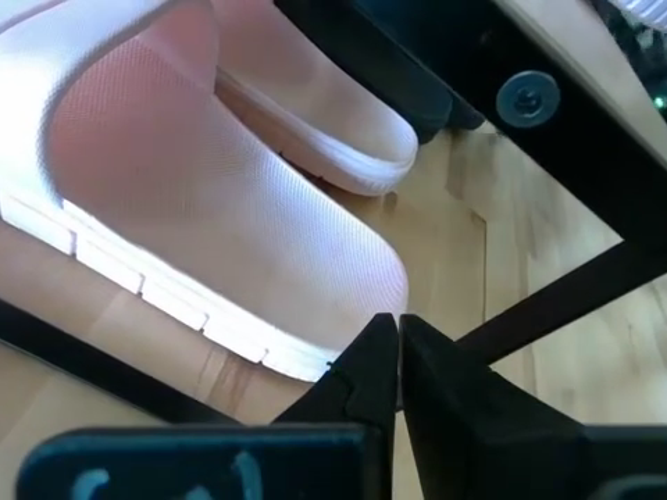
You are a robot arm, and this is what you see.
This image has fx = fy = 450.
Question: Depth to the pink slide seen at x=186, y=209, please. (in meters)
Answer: About 0.174 m

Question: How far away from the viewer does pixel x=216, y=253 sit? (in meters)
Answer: About 0.169 m

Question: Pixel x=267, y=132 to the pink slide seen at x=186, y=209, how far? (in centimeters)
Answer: About 7.9 cm

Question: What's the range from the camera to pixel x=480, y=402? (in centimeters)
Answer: About 6.2 cm

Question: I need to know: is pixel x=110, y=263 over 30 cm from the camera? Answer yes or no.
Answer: No

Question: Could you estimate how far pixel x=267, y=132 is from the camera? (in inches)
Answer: About 9.3 in

